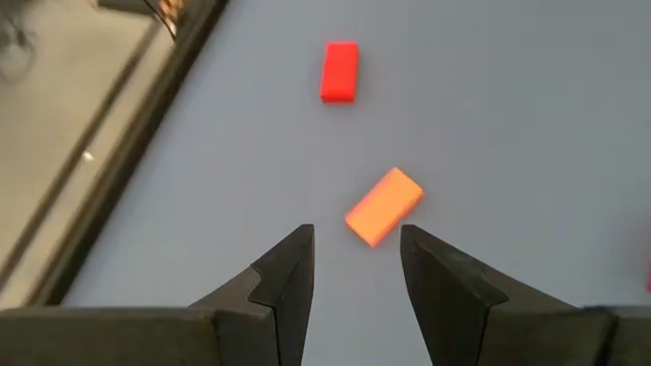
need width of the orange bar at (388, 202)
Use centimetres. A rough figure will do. 3 centimetres
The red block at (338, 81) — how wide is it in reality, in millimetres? 31 millimetres
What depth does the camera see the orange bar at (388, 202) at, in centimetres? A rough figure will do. 26 centimetres
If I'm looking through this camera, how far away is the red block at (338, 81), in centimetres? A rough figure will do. 31 centimetres
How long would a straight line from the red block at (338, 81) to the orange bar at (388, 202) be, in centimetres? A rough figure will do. 13 centimetres
